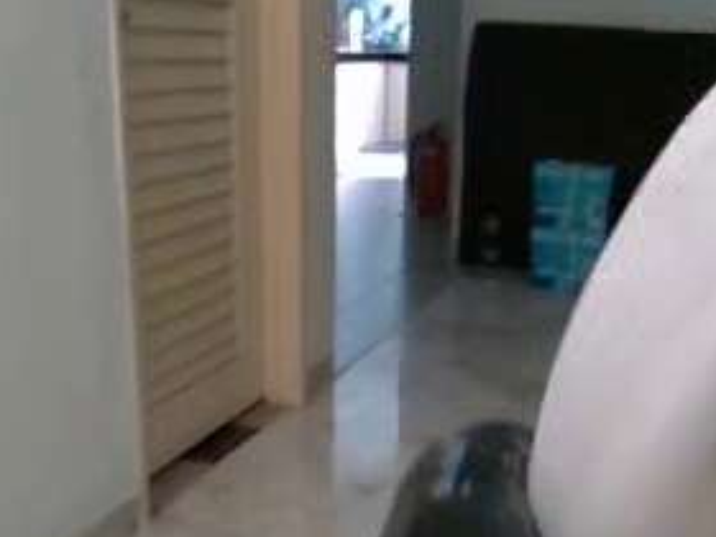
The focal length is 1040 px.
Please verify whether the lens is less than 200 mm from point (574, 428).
Yep
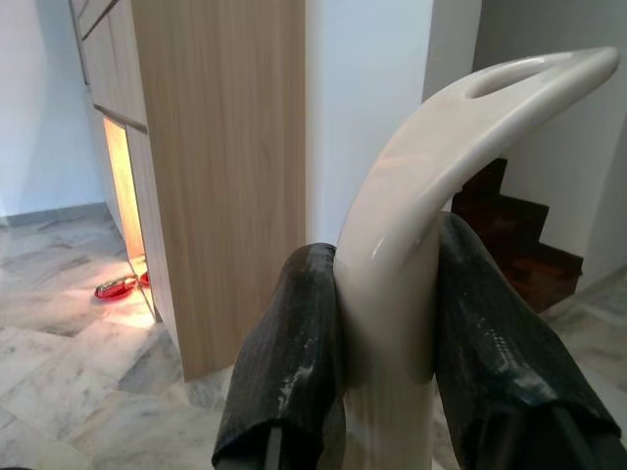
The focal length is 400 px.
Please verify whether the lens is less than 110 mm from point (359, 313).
Yep
